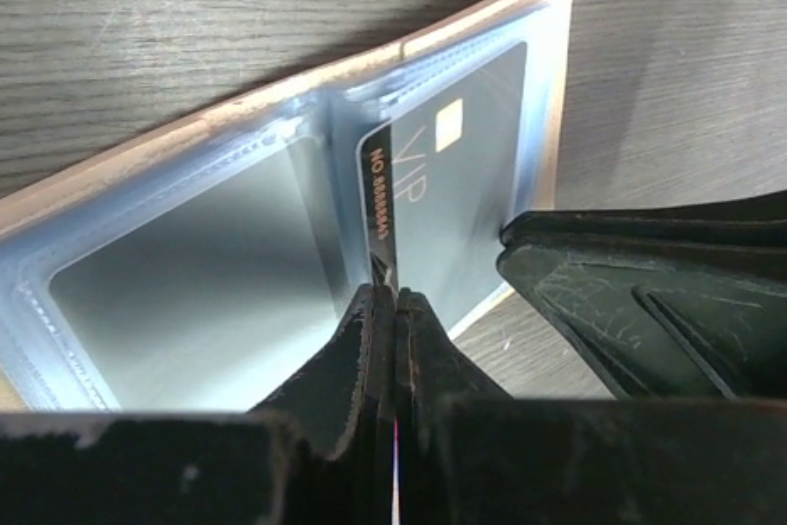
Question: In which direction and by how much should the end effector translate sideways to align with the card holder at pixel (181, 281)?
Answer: 0.041 m to the left, approximately.

